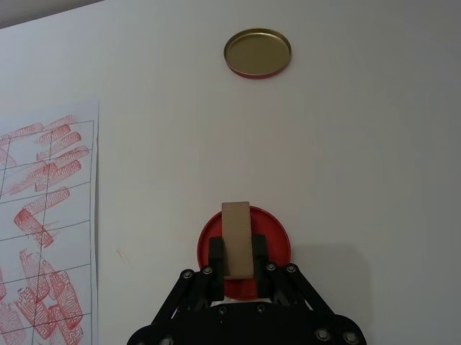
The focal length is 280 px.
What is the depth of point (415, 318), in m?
0.175
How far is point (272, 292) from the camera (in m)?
0.139
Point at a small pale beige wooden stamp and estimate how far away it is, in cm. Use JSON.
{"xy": [237, 238], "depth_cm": 15.9}
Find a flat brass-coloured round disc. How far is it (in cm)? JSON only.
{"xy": [258, 52], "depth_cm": 28.2}
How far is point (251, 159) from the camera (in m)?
0.233
